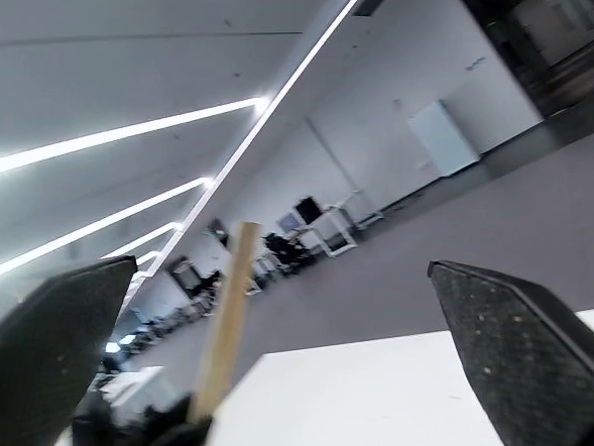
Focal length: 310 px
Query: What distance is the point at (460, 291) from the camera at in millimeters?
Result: 79 millimetres.
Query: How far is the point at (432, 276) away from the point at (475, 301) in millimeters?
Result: 22 millimetres.
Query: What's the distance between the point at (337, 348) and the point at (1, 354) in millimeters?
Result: 628 millimetres.
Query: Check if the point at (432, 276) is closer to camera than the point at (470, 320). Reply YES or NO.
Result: NO.
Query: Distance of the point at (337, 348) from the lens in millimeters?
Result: 613 millimetres.
